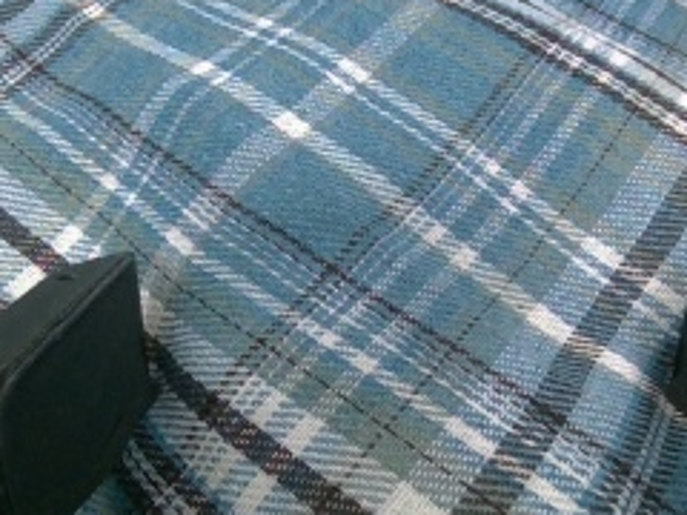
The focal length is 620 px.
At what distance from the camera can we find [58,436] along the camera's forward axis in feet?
0.224

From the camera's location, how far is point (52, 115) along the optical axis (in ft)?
0.409

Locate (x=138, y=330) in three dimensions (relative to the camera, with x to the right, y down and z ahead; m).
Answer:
(-0.029, 0.010, 0.088)

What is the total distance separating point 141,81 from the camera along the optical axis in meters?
0.127

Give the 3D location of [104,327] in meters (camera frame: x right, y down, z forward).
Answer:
(-0.030, 0.009, 0.079)

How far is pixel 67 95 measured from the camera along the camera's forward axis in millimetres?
127

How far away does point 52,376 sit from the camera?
2.66 inches

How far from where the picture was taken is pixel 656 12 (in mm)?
145

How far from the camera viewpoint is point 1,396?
0.192 ft

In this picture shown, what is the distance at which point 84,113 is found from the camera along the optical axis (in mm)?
124

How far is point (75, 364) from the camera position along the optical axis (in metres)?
0.072
